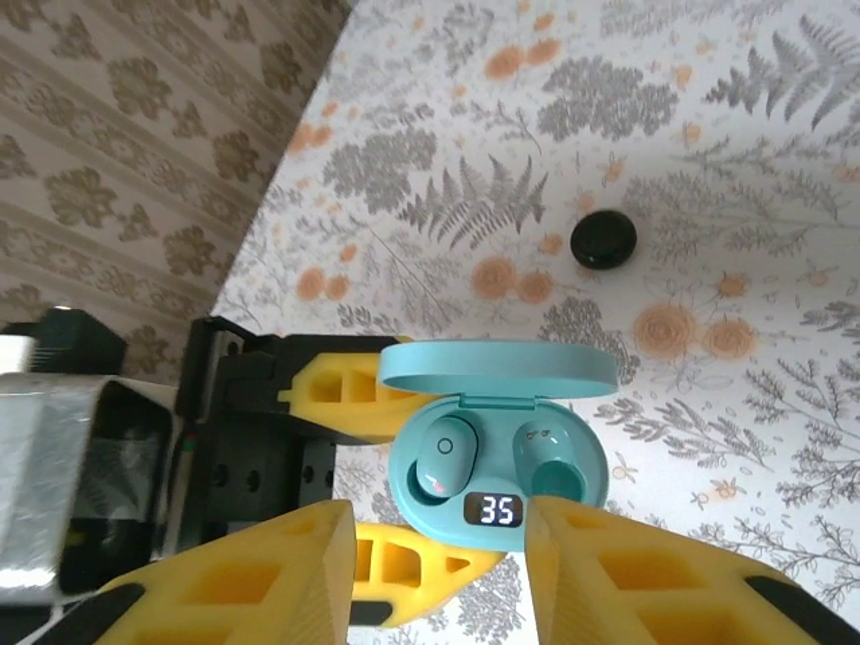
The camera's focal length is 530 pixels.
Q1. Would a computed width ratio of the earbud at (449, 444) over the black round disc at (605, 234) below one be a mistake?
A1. no

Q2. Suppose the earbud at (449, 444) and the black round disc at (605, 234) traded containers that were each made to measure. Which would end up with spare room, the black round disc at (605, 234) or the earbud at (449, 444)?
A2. the earbud

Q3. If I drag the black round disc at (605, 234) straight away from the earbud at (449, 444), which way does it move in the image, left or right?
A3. right

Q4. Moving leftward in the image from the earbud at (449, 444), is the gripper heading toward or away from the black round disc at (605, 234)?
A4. away from

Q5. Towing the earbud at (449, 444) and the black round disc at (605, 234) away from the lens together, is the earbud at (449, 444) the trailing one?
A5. yes

